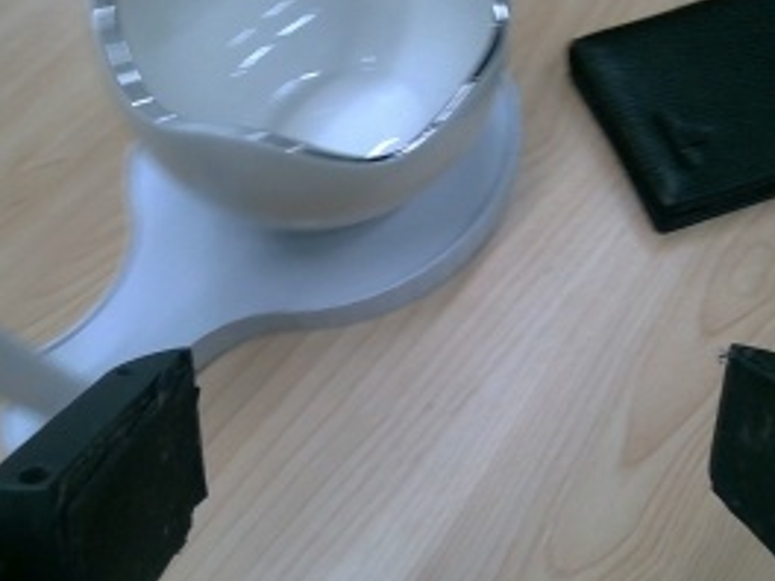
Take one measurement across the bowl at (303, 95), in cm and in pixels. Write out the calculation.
Actual size ≈ 11.0 cm
Opposite edges: (124, 110), (488, 110)
Apparent size = 488 - 124 = 364 px
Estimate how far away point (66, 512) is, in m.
0.065
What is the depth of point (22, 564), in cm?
6.6
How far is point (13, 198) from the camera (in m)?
0.298
